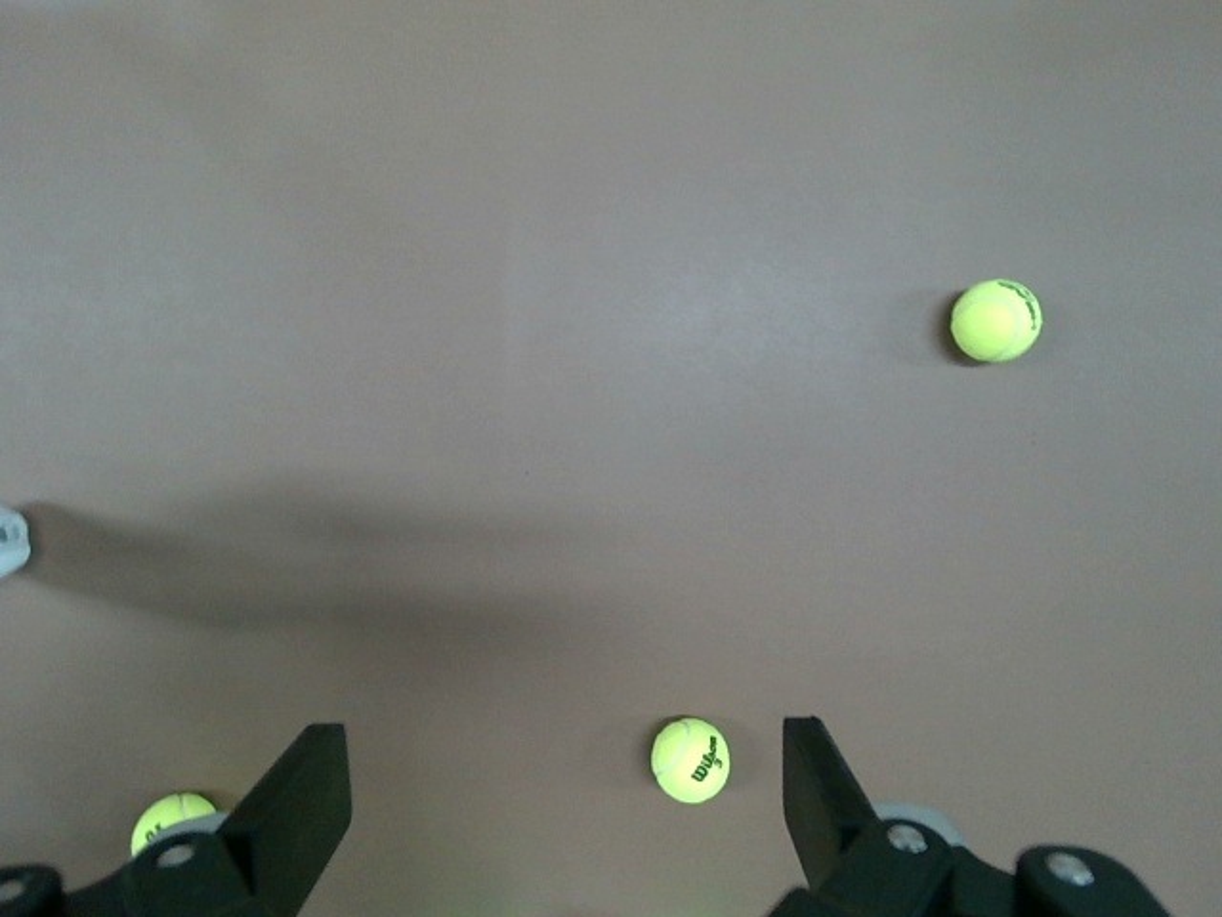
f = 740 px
In reality, the ball seen at [690, 759] is 2.6 inches wide.
